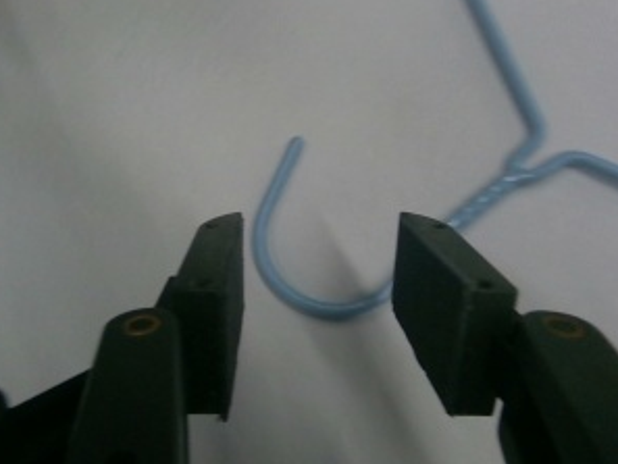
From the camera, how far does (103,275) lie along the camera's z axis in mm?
139

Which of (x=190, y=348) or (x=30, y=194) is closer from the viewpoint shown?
(x=190, y=348)

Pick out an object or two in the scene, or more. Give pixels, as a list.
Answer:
- blue hanger [313,306]

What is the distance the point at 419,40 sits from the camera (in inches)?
6.59

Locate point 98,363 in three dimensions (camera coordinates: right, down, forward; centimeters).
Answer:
(-2.8, 1.8, 5.8)

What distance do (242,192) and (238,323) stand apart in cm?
6.9

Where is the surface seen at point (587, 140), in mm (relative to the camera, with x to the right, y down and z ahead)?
(91, -30, 153)

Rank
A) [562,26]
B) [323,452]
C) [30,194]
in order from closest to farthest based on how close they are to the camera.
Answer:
[323,452] → [30,194] → [562,26]

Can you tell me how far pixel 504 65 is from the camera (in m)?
0.163

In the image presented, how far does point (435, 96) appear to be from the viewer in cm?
15.9

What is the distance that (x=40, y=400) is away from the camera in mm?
61

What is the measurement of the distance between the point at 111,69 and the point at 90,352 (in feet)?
0.338

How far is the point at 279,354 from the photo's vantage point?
131mm

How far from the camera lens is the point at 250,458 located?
0.122m

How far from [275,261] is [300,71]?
0.234 feet

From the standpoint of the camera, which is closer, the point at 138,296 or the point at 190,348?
the point at 190,348

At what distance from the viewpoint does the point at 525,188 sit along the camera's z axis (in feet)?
0.483

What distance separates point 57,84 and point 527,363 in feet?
0.572
